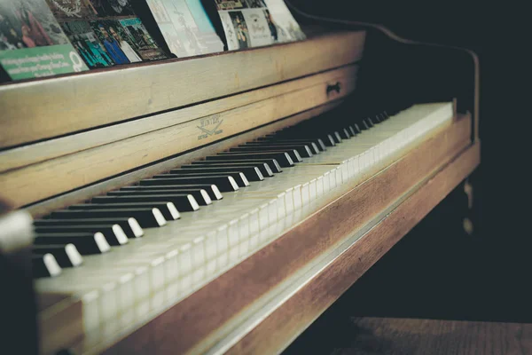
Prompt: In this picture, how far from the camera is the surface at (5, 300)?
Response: 53.8 centimetres.

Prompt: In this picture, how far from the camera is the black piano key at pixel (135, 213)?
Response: 71.7 centimetres.

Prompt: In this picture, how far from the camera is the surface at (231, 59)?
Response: 103.6 centimetres.

